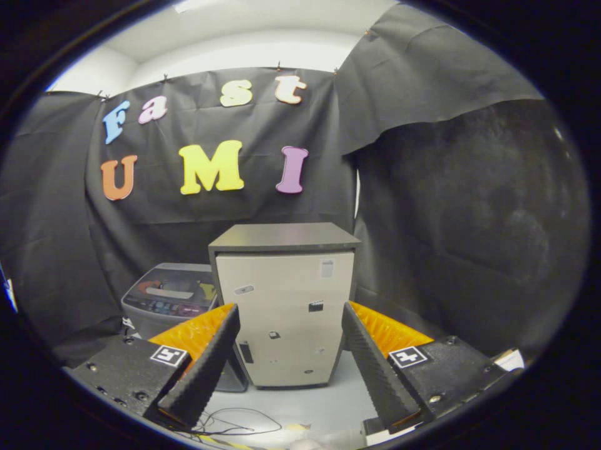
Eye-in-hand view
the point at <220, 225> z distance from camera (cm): 105.7
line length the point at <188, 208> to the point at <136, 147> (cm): 60.8
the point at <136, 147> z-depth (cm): 82.1
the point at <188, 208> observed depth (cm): 99.5
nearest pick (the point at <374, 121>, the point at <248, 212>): point at <374, 121>
